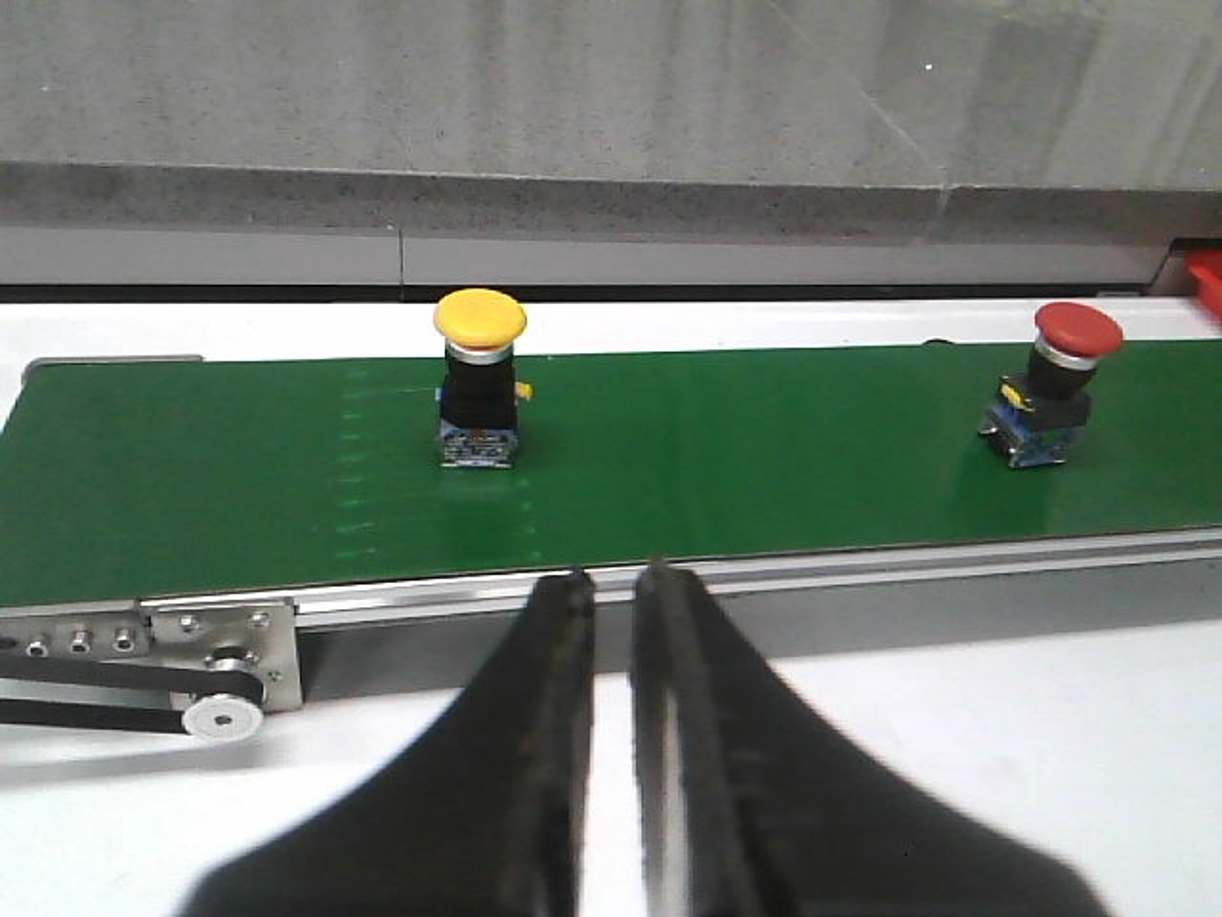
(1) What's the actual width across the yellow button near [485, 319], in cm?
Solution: Looks like 3.7 cm.
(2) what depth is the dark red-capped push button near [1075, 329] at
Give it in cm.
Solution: Approximately 42.1 cm.
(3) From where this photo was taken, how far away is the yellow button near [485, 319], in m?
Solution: Roughly 0.386 m.
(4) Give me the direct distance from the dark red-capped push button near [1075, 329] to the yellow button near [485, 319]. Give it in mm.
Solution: The distance is about 261 mm.
